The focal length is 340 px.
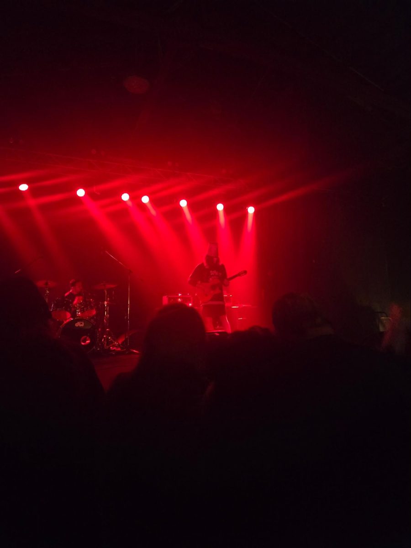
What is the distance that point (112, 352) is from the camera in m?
5.77

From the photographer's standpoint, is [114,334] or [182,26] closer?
[182,26]

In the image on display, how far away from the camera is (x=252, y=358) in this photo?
1175 millimetres

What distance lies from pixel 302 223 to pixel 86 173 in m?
5.05

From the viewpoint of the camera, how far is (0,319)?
56.0 inches

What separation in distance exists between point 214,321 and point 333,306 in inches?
135

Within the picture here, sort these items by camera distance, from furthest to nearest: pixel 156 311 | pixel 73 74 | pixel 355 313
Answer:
pixel 355 313 → pixel 73 74 → pixel 156 311

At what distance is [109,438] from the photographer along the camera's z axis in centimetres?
117

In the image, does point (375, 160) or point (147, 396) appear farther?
point (375, 160)

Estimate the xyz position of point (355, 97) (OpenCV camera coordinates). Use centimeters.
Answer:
(217, -256, 490)

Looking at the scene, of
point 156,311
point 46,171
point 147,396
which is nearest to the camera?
point 147,396

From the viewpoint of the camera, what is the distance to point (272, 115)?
5.51m

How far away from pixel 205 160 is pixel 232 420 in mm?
6326

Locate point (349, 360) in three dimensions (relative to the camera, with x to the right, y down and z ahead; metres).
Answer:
(0.44, 0.26, 1.03)

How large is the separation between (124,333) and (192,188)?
11.8 feet

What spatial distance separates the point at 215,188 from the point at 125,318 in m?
3.62

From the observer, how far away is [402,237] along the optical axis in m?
7.34

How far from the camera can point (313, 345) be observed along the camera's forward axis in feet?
3.70

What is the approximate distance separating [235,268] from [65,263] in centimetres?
403

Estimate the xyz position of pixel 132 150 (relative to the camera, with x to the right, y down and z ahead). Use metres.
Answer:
(-1.35, -2.29, 6.30)

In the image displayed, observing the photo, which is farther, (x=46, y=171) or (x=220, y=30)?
(x=46, y=171)

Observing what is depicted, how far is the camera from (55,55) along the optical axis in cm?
438

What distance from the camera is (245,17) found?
385 centimetres
